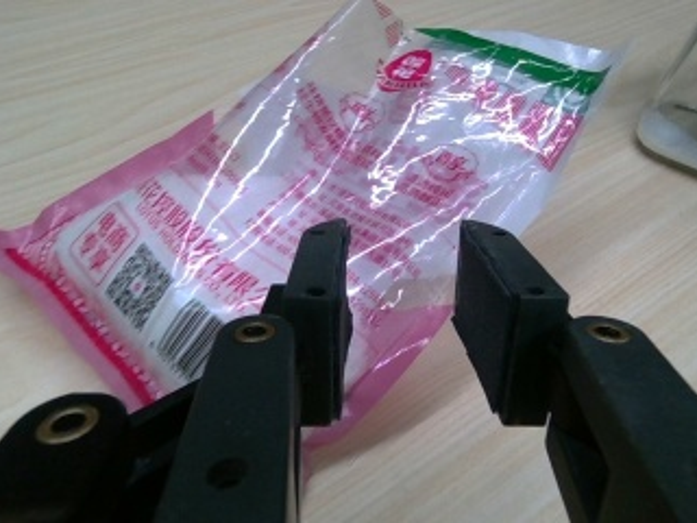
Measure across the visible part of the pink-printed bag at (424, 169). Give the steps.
Physical span ≈ 22.3 cm
Opposite edges: (100, 371), (608, 55)
Span in pixels = √((608 − 100)² + (371 − 55)²) = 598 px
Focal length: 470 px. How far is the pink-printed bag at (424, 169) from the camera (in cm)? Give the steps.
Distance = focal length × physical span / span in pixels = 470 × 22.3 / 598 = 17.5 cm
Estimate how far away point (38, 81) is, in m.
0.26
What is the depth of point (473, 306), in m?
0.10
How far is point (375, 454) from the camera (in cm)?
16.0
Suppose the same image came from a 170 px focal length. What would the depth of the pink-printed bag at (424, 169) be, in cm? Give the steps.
Distance = focal length × physical span / span in pixels = 170 × 22.3 / 598 = 6.3 cm
